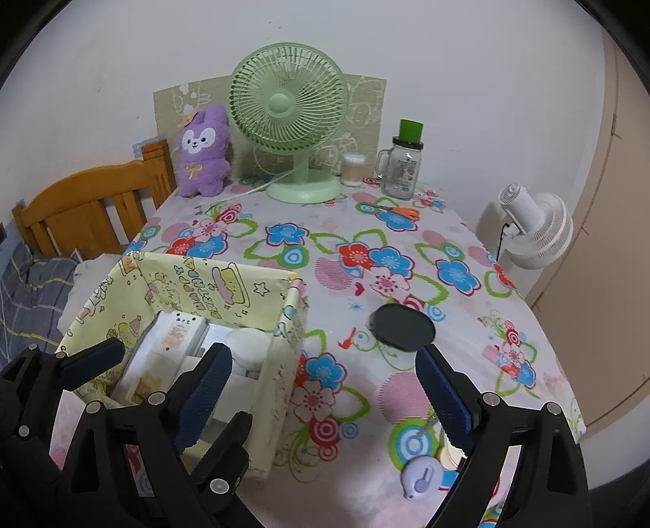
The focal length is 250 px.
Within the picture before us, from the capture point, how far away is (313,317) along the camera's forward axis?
0.287 m

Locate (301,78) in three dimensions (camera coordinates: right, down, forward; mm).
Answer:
(-34, -315, 303)

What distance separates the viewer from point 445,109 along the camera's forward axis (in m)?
0.506

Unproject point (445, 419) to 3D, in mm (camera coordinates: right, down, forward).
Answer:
(46, 54, 76)

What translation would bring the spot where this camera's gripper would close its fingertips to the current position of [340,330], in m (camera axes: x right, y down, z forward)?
(0.018, 0.022, 0.147)

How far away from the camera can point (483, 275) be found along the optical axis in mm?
360

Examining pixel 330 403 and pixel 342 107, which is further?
pixel 342 107

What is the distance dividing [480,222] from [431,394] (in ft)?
2.932

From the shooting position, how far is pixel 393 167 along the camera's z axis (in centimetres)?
50.6

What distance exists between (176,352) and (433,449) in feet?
0.860

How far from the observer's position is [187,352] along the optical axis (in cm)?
21.2

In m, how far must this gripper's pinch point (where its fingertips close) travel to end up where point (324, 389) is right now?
0.117

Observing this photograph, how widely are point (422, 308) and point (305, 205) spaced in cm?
31.2

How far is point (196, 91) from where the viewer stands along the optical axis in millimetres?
426

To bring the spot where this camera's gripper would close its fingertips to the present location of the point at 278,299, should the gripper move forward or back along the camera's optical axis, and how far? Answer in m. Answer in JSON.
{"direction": "forward", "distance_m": 0.083}

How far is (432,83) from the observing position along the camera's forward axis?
0.454m

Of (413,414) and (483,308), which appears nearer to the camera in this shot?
(413,414)

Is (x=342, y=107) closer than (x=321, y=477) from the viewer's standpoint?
No

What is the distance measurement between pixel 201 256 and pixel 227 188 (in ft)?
0.873

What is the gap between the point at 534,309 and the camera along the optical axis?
1.002 meters

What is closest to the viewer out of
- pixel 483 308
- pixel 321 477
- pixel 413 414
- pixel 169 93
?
pixel 321 477

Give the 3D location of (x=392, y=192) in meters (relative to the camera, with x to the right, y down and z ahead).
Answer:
(0.160, -0.195, 0.535)

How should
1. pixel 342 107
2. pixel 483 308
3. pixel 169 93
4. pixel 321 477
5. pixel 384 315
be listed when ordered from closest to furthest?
pixel 321 477 → pixel 384 315 → pixel 483 308 → pixel 342 107 → pixel 169 93

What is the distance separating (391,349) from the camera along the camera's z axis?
0.850 feet

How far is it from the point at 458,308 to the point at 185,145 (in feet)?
2.069

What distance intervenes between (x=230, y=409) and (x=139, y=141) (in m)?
0.714

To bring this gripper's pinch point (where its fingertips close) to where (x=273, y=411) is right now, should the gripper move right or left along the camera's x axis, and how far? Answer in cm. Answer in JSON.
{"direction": "left", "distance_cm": 3.1}
